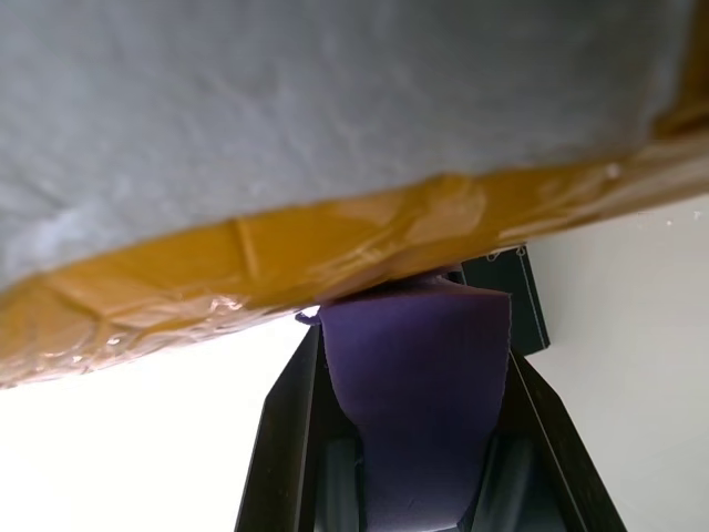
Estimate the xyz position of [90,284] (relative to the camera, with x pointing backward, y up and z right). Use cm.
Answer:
(-5.6, -0.2, -3.4)

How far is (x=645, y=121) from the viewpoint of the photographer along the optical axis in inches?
2.04

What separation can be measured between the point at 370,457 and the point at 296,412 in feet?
0.04

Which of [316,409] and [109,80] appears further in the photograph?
[316,409]

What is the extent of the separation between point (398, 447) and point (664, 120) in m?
0.06

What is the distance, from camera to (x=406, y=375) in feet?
0.20

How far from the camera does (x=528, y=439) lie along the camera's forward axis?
0.210 feet

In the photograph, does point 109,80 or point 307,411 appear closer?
point 109,80

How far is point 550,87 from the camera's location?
45mm

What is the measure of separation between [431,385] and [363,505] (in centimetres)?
2.1

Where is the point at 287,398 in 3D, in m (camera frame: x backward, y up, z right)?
(-0.068, -0.020, -0.010)

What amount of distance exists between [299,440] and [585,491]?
4.0 cm

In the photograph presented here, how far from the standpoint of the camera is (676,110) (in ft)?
0.16

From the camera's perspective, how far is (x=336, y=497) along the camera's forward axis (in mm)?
60

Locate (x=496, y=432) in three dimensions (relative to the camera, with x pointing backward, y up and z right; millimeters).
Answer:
(-66, -25, 22)

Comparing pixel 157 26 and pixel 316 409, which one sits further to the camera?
pixel 316 409

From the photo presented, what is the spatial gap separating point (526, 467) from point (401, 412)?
0.02 m

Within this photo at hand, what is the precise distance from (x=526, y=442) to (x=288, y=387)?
0.121 feet

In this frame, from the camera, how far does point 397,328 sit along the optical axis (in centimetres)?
6.1

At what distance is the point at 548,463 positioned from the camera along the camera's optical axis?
0.203ft

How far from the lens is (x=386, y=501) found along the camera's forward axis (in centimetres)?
6.6
